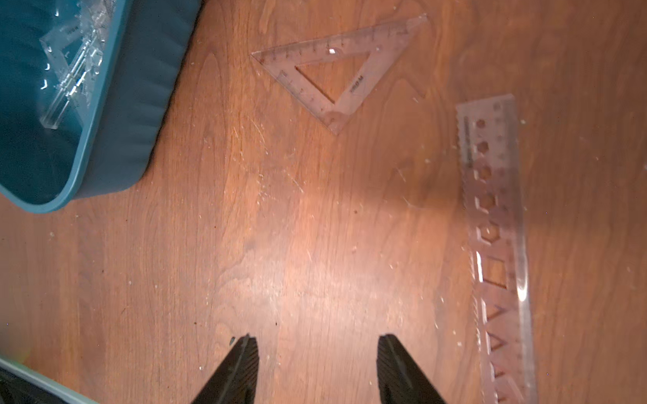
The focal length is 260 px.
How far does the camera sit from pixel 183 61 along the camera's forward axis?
0.695 feet

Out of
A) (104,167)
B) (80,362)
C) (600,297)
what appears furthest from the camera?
(80,362)

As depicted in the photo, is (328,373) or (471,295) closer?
(471,295)

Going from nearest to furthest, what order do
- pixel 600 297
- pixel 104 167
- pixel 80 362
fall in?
pixel 600 297 < pixel 104 167 < pixel 80 362

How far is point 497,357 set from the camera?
6.76 inches

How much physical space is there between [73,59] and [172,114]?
0.11 meters

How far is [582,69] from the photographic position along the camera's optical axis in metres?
0.15

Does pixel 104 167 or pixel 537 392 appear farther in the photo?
pixel 104 167

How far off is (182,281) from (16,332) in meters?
0.26

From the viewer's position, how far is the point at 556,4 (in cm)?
14.7

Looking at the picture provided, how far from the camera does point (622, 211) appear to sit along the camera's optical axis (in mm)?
148

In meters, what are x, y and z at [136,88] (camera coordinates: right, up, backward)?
(-0.131, 0.074, -0.183)

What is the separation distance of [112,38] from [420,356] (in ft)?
0.91

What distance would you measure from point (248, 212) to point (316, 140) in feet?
0.25

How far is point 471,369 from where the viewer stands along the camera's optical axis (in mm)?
177

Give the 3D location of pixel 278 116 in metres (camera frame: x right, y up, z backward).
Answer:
(-0.034, 0.059, -0.194)

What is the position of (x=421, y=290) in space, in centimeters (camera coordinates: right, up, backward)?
(6.8, -5.7, -18.0)

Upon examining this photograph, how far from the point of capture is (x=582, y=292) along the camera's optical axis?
157 millimetres

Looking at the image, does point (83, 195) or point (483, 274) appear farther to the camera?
point (83, 195)

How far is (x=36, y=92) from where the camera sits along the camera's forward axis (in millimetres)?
248

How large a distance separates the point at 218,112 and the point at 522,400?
0.29 metres

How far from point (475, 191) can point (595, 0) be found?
0.11 meters

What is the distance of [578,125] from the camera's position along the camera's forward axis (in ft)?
0.49
